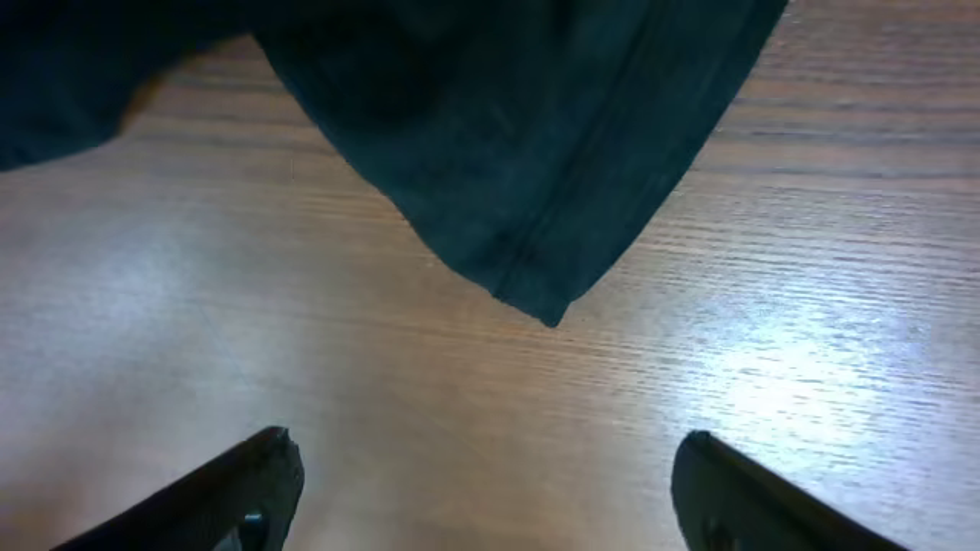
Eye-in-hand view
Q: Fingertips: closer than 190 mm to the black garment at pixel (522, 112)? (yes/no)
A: Yes
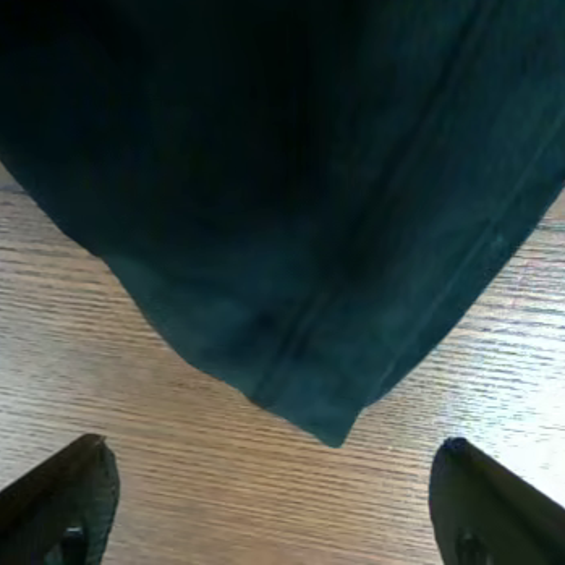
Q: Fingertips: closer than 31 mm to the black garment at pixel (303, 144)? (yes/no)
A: No
